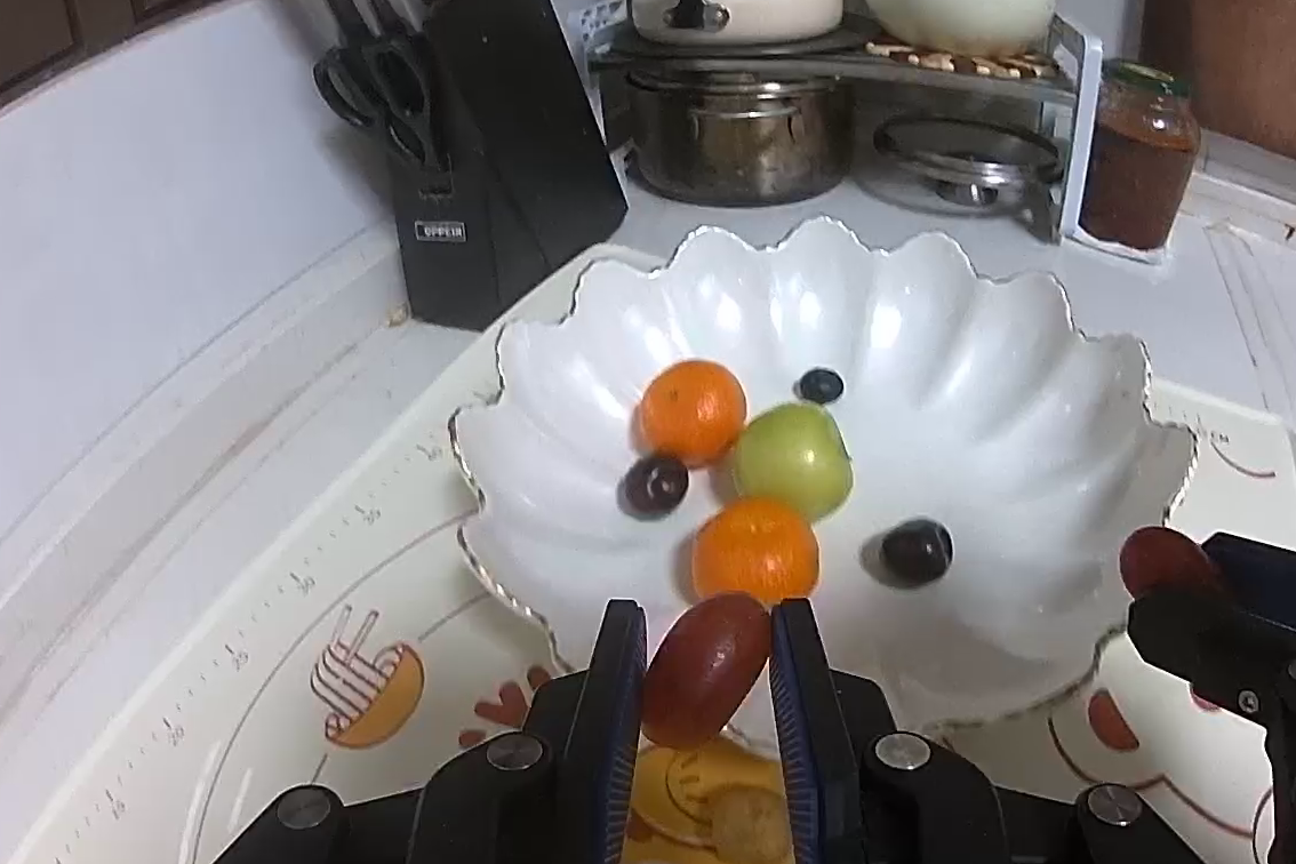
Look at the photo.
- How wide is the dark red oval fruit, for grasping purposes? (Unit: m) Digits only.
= 0.017
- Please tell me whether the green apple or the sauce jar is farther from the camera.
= sauce jar
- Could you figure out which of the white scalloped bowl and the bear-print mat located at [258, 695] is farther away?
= white scalloped bowl
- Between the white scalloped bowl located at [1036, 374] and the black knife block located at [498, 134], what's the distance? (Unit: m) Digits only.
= 0.320
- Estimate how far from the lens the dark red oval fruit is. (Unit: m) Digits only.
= 0.113
